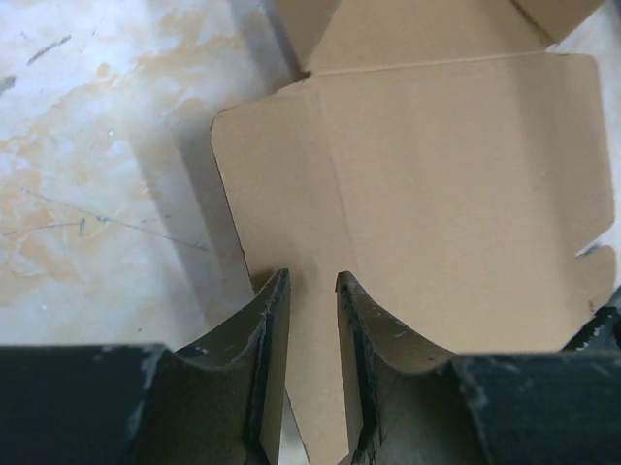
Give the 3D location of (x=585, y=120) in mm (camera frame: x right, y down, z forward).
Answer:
(245, -102, 339)

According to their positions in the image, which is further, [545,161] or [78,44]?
[545,161]

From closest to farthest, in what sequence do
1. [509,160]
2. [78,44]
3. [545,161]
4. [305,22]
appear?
[78,44]
[305,22]
[509,160]
[545,161]

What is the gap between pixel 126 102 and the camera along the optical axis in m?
0.157

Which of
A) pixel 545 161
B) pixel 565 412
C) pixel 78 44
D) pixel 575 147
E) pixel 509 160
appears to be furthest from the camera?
pixel 575 147

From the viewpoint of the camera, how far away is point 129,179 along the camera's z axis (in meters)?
0.155

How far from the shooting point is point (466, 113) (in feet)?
0.836

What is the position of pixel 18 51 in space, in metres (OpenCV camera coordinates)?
(-0.110, -0.068, 0.140)

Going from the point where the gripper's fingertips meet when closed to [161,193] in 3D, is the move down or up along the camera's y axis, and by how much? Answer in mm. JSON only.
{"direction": "up", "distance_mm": 36}

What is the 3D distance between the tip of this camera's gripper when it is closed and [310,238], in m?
0.041

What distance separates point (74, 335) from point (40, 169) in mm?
64

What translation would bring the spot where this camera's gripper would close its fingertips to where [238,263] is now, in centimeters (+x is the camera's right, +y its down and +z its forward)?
(-3.7, -0.5, 2.7)

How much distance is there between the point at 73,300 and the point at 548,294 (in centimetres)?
33.0

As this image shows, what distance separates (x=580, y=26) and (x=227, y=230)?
42.8 centimetres

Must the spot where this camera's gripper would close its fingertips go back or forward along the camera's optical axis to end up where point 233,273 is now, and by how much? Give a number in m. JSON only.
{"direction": "forward", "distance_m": 0.025}

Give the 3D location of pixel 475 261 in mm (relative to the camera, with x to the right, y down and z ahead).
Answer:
(111, 19, 261)

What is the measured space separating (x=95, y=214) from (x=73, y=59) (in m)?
0.062

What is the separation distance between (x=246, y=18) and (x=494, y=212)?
0.205 metres

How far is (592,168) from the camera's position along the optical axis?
1.142 ft

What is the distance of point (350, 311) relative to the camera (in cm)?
10.6

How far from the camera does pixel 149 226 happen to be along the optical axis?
0.518 feet

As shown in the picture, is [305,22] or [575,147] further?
[575,147]

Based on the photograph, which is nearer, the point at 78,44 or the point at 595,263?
the point at 78,44

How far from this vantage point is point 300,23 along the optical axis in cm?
17.8

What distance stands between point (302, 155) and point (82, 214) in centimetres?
9.8

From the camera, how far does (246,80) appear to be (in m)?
0.186

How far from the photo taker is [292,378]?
181 mm
